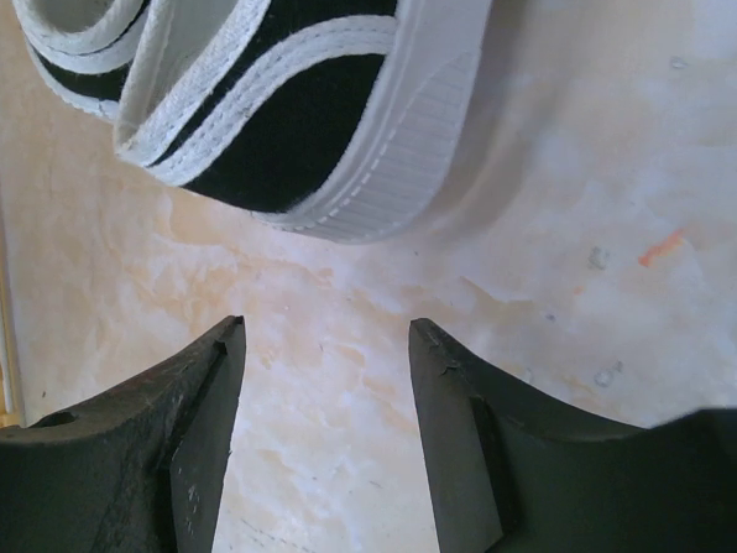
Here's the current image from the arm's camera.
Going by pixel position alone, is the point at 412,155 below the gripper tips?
No
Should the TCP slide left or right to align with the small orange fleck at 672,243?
Right
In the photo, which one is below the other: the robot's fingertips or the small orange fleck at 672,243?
The robot's fingertips
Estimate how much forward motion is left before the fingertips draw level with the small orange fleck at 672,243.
1.7 cm
